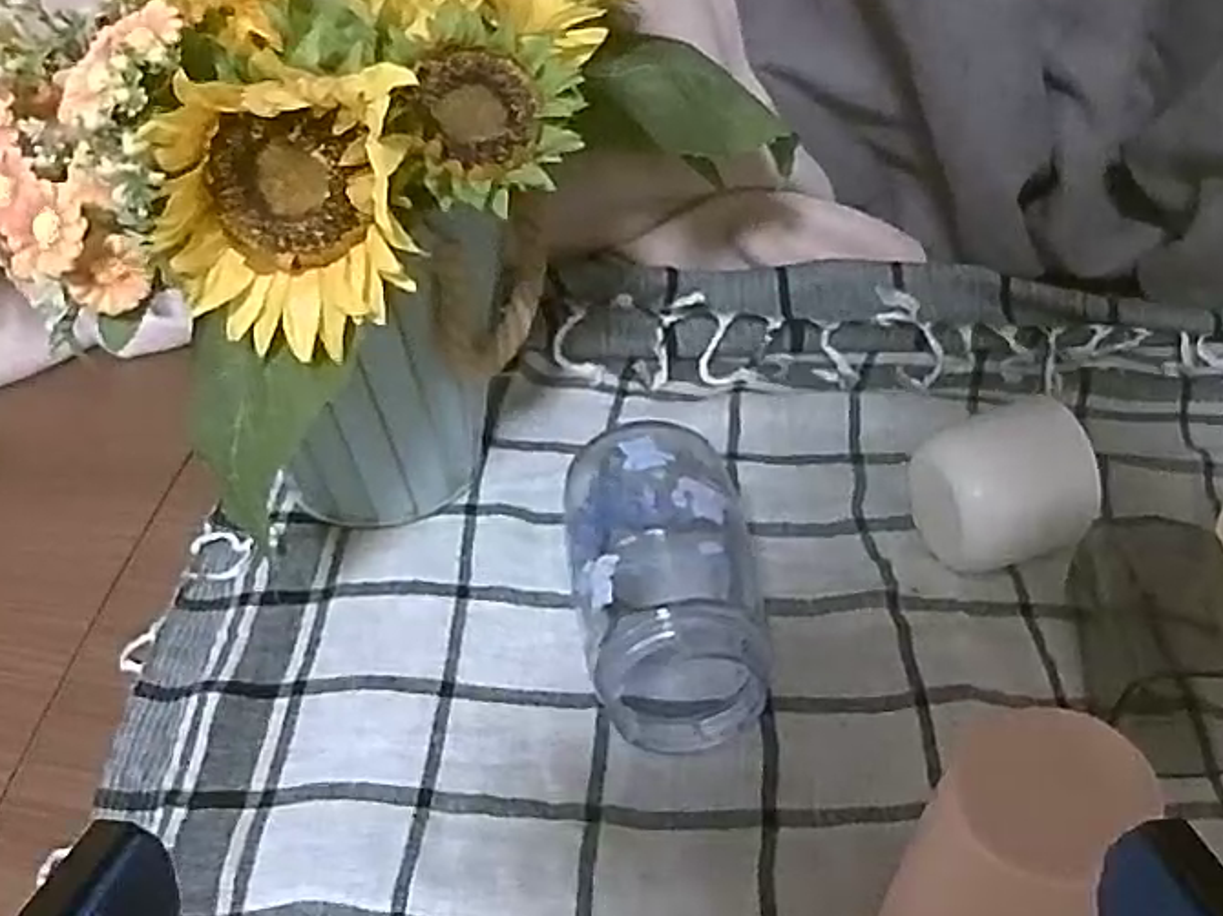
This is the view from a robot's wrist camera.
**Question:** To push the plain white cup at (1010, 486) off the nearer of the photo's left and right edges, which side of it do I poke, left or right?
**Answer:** left

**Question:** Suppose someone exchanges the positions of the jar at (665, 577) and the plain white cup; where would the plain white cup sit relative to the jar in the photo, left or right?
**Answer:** left

